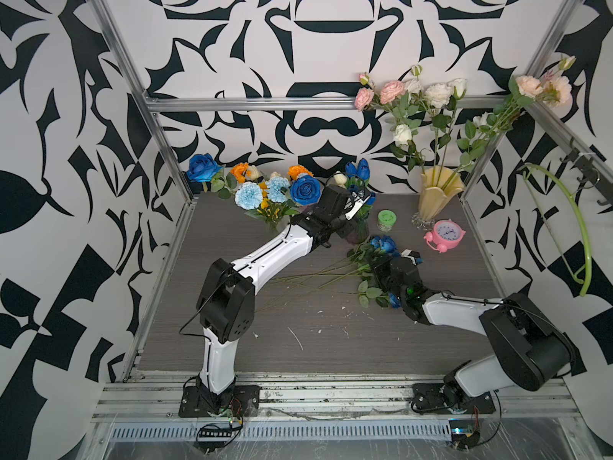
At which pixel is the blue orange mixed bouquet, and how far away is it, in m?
(269, 195), 0.735 m
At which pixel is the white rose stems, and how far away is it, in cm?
(440, 97), 87.1 cm
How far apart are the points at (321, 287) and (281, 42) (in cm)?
74.5
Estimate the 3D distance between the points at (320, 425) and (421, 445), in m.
0.246
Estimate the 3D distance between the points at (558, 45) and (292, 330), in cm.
111.1
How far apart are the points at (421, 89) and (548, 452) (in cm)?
99.5
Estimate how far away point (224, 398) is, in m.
0.647
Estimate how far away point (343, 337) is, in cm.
86.5
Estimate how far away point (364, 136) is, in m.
1.071
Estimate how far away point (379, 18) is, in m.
0.785
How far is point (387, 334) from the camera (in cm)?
86.6
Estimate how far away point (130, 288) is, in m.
0.891
